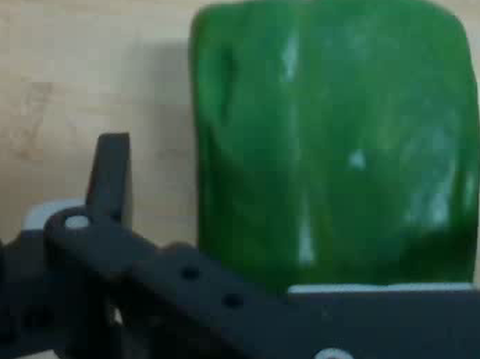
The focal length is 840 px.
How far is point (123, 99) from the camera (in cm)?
24.9
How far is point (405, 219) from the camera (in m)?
0.176
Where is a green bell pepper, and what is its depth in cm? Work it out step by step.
Position in the image: (334, 131)
Edge pixels: (196, 144), (479, 132)
Size in pixels = √((479 − 196)² + (144 − 132)²) = 283 px
True size ≈ 6.1 cm
Depth = focal length × true size / size in pixels = 840 × 6.1 / 283 = 18.1 cm
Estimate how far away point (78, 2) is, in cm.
26.0
